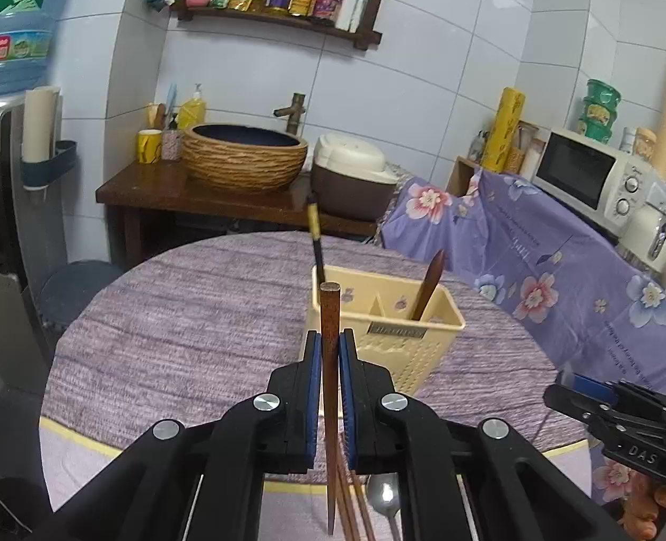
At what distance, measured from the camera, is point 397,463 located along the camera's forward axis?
66 millimetres

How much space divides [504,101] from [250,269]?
115.0 cm

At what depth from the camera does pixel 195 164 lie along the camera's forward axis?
78.8 cm

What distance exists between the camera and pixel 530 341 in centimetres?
54.9

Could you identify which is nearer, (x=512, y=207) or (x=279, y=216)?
(x=279, y=216)

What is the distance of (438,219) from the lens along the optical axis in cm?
89.4

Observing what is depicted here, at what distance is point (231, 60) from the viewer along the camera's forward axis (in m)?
0.95

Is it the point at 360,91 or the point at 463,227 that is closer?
the point at 463,227

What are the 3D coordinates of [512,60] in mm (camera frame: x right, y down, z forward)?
(829, -952, 1093)

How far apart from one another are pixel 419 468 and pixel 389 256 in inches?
26.26

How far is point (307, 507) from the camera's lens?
0.24 metres

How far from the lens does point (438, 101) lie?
117.2cm

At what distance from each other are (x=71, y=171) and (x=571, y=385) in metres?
1.12

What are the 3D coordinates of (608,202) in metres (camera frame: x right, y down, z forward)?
(0.810, -0.187, 0.685)

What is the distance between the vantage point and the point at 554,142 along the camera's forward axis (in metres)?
0.90

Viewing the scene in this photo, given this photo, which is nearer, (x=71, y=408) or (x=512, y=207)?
(x=71, y=408)

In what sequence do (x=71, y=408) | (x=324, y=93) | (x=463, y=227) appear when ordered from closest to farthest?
(x=71, y=408) < (x=463, y=227) < (x=324, y=93)

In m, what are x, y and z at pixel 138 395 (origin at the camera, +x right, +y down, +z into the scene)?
(-0.211, 0.139, 0.292)

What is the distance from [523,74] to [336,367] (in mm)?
1601

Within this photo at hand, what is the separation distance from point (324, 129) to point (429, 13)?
66.8 centimetres

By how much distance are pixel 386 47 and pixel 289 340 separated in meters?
1.14

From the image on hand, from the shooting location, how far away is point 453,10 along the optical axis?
3.119 feet

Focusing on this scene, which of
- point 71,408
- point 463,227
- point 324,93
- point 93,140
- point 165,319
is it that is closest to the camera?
point 71,408
